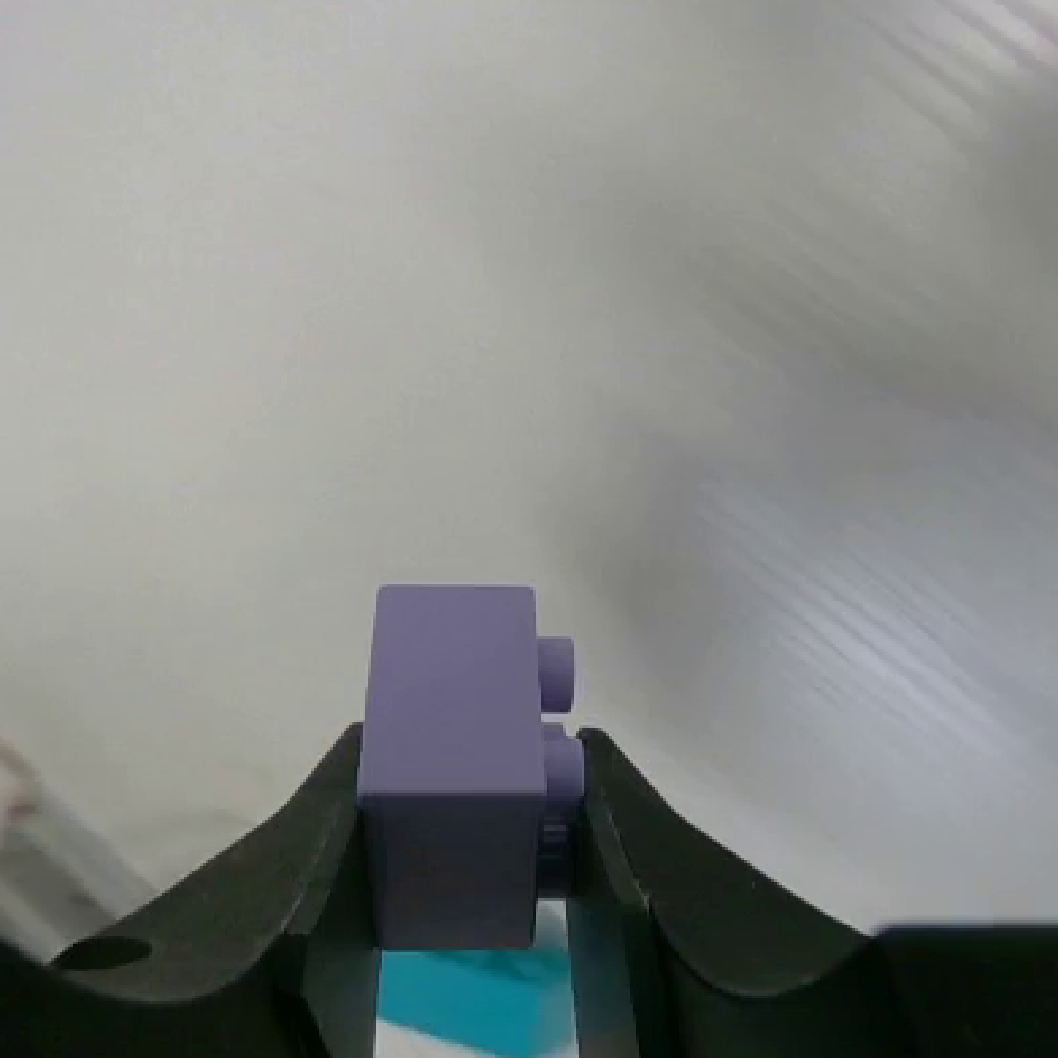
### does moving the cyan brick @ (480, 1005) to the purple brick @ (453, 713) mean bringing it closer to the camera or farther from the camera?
Closer.

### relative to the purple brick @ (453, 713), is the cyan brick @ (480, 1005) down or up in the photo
Down.

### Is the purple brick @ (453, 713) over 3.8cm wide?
No.

